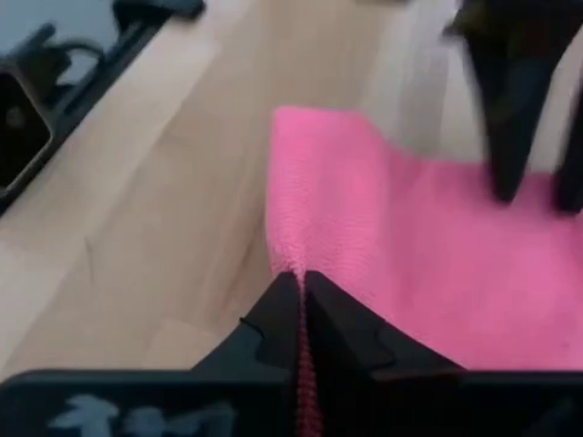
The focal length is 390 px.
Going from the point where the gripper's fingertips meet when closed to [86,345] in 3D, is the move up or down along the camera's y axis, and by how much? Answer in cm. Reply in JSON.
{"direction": "down", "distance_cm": 2.9}

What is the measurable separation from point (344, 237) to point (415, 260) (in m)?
0.034

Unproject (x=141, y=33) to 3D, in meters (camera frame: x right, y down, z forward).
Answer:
(-0.096, -0.119, 0.245)

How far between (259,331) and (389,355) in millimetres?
22

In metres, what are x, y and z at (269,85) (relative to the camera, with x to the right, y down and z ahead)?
(-0.013, -0.077, 0.228)

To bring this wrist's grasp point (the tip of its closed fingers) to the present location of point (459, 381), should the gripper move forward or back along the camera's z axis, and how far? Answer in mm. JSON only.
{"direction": "back", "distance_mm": 73}

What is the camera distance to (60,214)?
0.168 meters

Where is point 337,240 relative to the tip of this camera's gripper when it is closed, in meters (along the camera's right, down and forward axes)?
(0.014, -0.011, 0.028)

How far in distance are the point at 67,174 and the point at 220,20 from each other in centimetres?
14.9

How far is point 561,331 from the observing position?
14.4 cm

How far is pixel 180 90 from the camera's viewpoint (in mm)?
219

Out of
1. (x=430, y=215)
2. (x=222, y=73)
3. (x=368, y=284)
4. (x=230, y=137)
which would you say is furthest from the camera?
(x=222, y=73)

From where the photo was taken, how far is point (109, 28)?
24.4 centimetres

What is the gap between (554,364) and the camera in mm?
139

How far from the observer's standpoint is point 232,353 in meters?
0.062

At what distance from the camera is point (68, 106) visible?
20.3 centimetres

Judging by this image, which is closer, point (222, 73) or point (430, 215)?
point (430, 215)

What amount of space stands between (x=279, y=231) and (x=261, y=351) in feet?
0.194

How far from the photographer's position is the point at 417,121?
224mm

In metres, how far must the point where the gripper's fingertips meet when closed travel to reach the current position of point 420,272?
0.064

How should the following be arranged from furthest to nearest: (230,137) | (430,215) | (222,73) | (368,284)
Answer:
(222,73), (230,137), (430,215), (368,284)

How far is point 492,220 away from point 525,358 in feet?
0.178

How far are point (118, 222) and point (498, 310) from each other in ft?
0.511

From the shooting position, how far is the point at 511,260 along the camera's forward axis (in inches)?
6.20

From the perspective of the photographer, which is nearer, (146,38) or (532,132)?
(532,132)

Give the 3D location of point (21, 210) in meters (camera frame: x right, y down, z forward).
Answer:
(-0.122, -0.004, 0.167)

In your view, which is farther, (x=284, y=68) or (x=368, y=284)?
(x=284, y=68)
